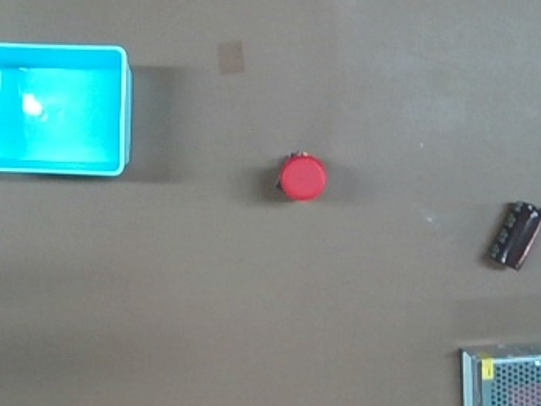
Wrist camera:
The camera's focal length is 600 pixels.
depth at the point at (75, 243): 57.4 cm
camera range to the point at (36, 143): 56.5 cm
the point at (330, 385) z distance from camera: 59.9 cm
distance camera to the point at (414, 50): 58.6 cm
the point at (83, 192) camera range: 57.1 cm
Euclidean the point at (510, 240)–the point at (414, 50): 19.9 cm
